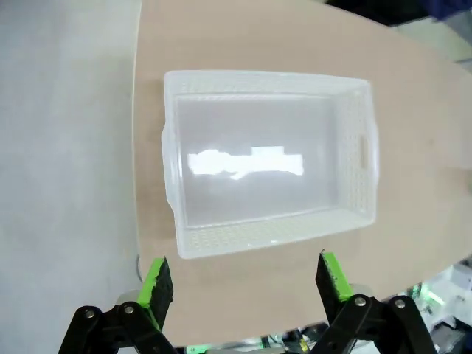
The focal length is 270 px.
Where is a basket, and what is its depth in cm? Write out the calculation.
Position in the image: (269, 237)
Endpoints: (270, 71), (270, 245)
Size in the image = 245 - 71 = 174 px
Physical size ≈ 21.2 cm
Depth = focal length × physical size / size in the image = 270 × 21.2 / 174 = 32.9 cm
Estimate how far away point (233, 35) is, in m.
0.35
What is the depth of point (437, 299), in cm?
70.9
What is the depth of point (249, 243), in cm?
31.7
